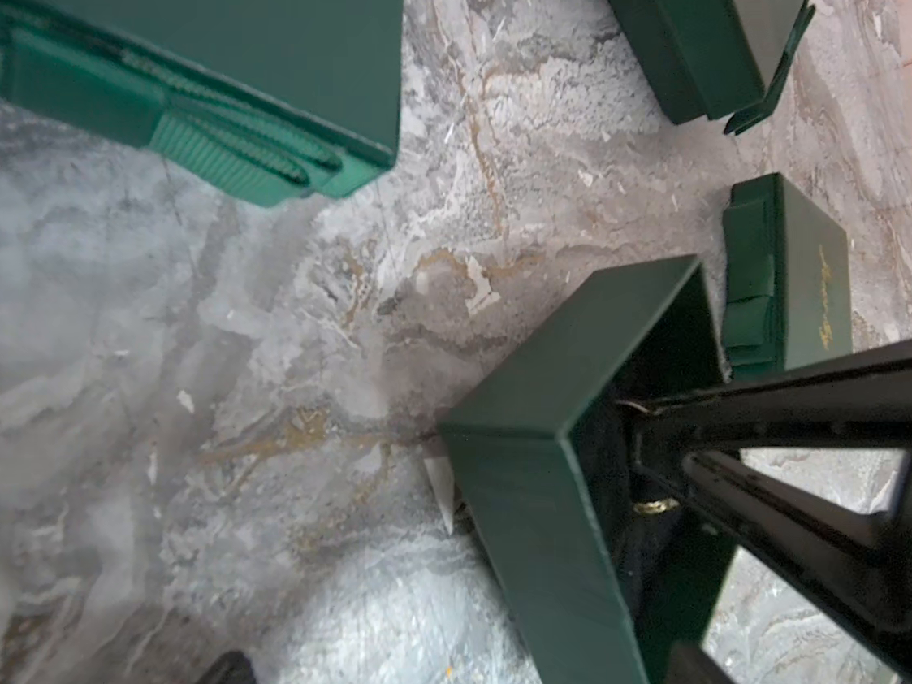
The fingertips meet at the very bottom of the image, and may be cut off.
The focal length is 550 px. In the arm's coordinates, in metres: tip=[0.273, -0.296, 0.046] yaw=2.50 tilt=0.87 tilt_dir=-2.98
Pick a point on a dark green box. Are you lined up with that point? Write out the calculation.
Dark green box: at (170, 2)
Spot straight below the gripper: (371, 622)
Error right in the picture: about -0.052 m
Error up in the picture: about 0.087 m
Picture right, in the arm's axes = (cos(yaw), sin(yaw)) = (cos(2.50), sin(2.50)) = (-0.801, 0.598)
Picture up, in the arm's axes = (-sin(yaw), cos(yaw)) = (-0.598, -0.801)
Move = error right * picture right + error up * picture up = -0.052 * (-0.801, 0.598) + 0.087 * (-0.598, -0.801) = (-0.010, -0.101) m
Target = tip + move = (0.273, -0.296) + (-0.010, -0.101) = (0.263, -0.397) m
Length of the move = sqrt((-0.010)^2 + (-0.101)^2) = 0.101 m
Lined up (within 0.02 m)? 0.101 >= 0.02, so no
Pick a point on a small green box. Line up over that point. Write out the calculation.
Small green box: at (787, 245)
Spot straight below the gripper: (371, 622)
Error right in the picture: about 0.176 m
Error up in the picture: about 0.107 m
Picture right, in the arm's axes = (cos(yaw), sin(yaw)) = (cos(2.50), sin(2.50)) = (-0.801, 0.598)
Picture up, in the arm's axes = (-sin(yaw), cos(yaw)) = (-0.598, -0.801)
Move = error right * picture right + error up * picture up = 0.176 * (-0.801, 0.598) + 0.107 * (-0.598, -0.801) = (-0.205, 0.020) m
Target = tip + move = (0.273, -0.296) + (-0.205, 0.020) = (0.068, -0.276) m
Length of the move = sqrt((-0.205)^2 + 0.020^2) = 0.206 m
Lined up before moving (within 0.02 m)? 0.206 >= 0.02, so no
